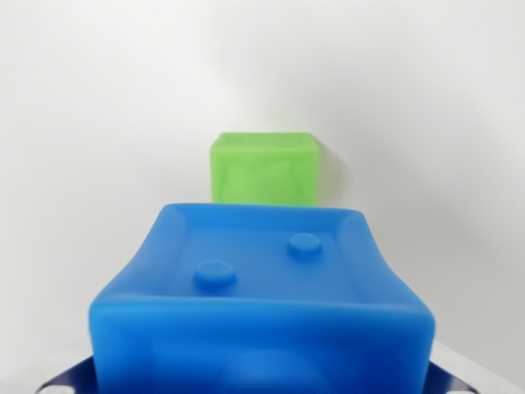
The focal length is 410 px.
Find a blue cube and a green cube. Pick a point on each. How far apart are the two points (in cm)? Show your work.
Blue cube: pixel (168, 320), depth ~ 6.8 cm
Green cube: pixel (267, 168), depth ~ 20.4 cm
Difference across the image ~ 3.8 cm
Depth difference = 20.4 - 6.8 = 13.6 cm
Distance = sqrt(difference across the image**2 + depth difference**2) = sqrt(3.8**2 + 13.6**2) = 14.1 cm
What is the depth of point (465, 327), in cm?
28.5
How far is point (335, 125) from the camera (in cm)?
24.7
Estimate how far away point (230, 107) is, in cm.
24.4
